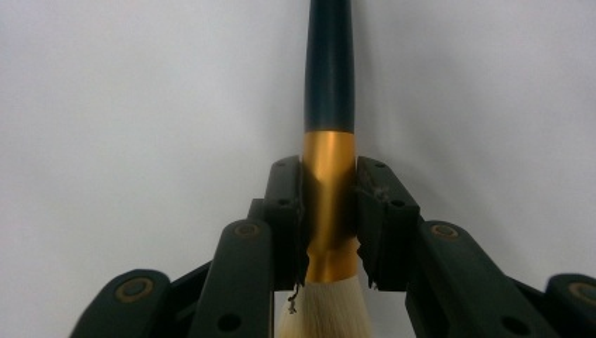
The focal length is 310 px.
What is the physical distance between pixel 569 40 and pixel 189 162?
158 mm

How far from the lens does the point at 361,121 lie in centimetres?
12.4

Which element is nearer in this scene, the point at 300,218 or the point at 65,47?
the point at 300,218

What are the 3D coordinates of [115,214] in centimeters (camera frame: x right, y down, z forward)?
(-8.0, 2.0, 13.3)

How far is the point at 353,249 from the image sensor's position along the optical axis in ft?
0.296

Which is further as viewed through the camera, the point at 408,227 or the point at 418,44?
the point at 418,44

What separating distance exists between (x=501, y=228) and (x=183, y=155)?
0.137 m

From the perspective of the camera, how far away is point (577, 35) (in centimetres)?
11.7

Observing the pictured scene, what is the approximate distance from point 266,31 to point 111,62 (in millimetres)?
65

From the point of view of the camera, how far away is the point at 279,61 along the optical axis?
0.122 metres

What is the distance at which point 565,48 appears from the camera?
0.117m

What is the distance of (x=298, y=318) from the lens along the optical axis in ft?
0.258

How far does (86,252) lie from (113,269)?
0.55 inches

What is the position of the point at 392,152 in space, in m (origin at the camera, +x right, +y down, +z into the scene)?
(0.039, -0.006, 0.125)

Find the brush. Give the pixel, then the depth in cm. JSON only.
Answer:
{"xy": [328, 69], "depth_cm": 8.8}

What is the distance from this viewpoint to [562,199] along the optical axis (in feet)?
0.410

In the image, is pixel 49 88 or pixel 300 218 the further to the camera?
pixel 49 88

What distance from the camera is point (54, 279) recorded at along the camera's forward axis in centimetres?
13.9
